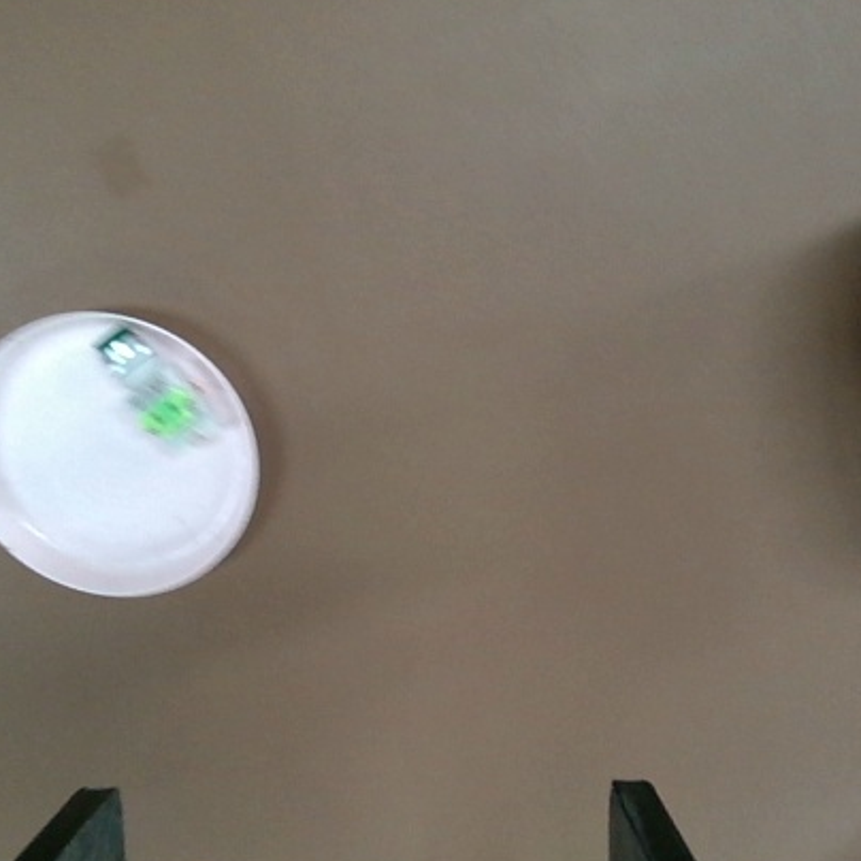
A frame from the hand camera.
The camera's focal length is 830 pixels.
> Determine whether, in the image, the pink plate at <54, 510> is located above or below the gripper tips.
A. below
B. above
B
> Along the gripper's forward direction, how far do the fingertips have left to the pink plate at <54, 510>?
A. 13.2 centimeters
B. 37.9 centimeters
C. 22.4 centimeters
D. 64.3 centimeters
B
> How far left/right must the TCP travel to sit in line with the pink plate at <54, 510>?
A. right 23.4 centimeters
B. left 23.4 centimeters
B
